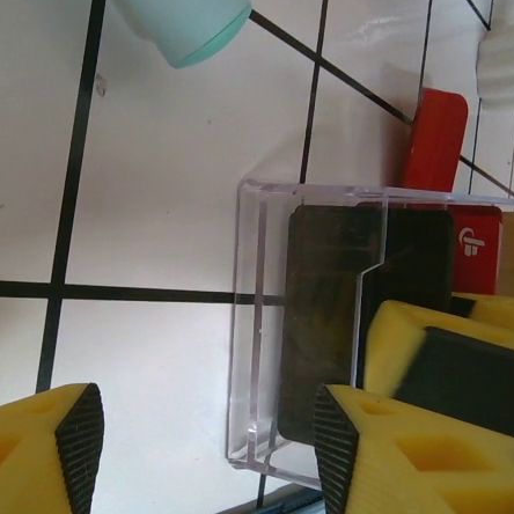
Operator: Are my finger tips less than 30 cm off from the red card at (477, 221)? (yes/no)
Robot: yes
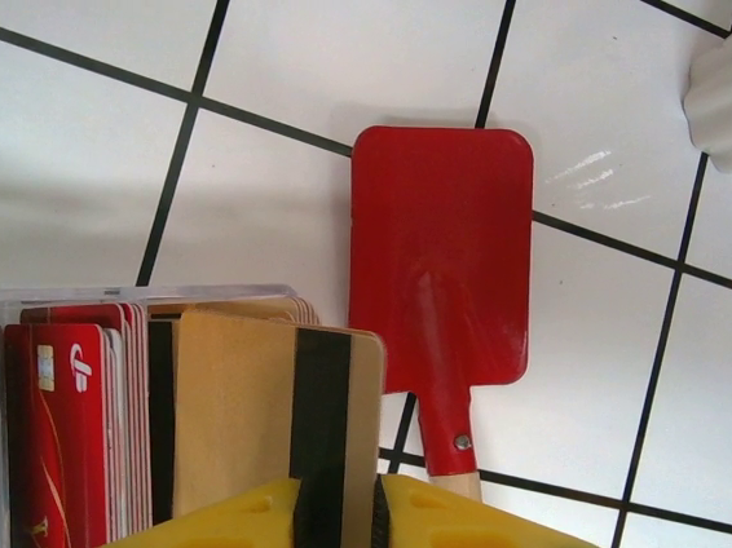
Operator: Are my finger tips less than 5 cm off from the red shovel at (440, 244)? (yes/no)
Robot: no
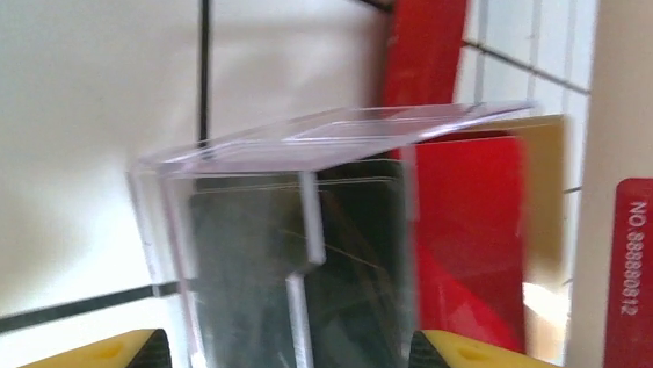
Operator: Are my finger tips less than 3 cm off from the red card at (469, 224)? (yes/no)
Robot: no
